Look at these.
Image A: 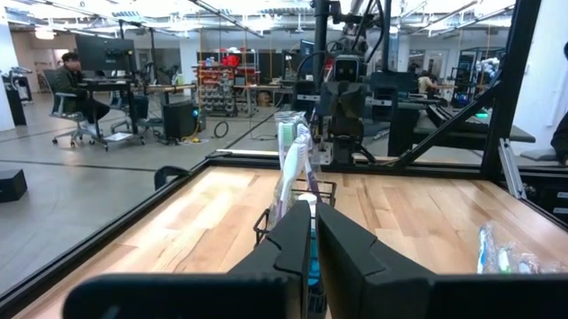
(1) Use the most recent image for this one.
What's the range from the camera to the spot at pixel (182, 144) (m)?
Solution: 3.93 m.
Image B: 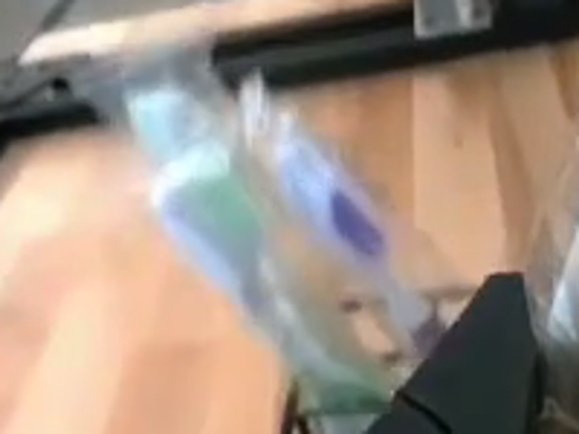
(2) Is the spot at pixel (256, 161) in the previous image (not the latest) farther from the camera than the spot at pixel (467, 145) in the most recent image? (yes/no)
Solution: Yes.
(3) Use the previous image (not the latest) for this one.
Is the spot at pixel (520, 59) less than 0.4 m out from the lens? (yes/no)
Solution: No.
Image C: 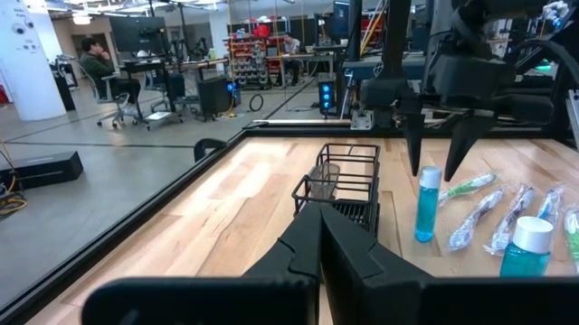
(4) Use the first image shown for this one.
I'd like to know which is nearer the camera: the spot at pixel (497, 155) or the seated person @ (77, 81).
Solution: The spot at pixel (497, 155).
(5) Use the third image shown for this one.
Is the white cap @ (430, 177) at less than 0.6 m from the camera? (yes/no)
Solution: Yes.
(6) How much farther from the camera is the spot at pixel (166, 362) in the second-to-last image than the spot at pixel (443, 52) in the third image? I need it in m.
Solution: 0.14 m.
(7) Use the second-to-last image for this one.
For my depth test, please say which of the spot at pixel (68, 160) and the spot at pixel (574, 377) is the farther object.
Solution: The spot at pixel (68, 160).
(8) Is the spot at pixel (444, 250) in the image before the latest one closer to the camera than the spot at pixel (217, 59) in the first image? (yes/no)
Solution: Yes.
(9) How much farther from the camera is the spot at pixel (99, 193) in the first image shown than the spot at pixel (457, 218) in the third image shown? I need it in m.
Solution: 2.03 m.
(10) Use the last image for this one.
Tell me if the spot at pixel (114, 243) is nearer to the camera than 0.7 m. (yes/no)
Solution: Yes.
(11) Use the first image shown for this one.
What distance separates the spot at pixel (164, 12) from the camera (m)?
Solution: 4.41 m.
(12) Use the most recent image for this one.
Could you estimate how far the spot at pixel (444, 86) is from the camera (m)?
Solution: 0.29 m.
